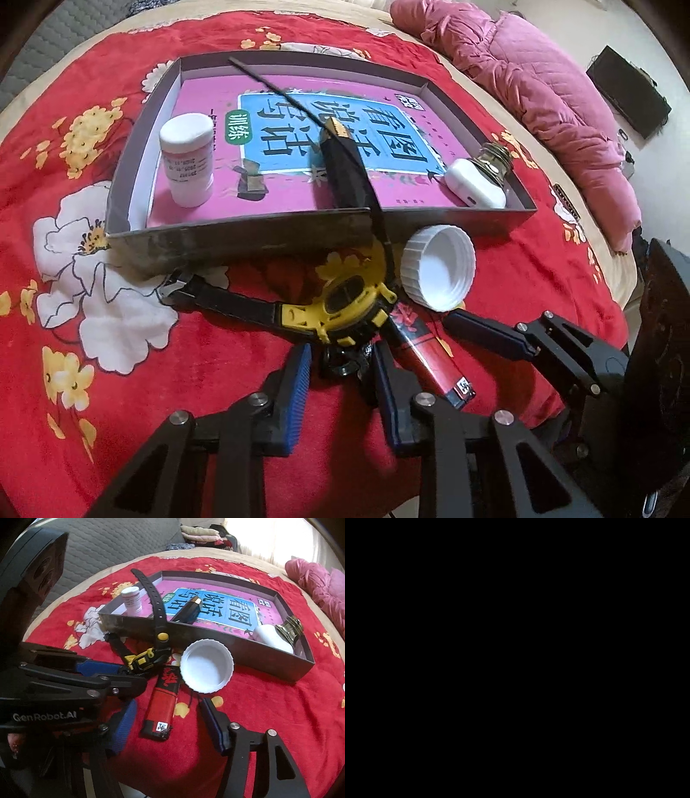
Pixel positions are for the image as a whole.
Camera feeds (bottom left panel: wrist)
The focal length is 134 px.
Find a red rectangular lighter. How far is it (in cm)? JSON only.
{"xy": [163, 703], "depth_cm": 10.8}
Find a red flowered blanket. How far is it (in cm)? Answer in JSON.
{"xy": [270, 711], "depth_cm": 10.0}
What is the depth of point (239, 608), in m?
0.20
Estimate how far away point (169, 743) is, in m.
0.09
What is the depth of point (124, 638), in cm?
18.1
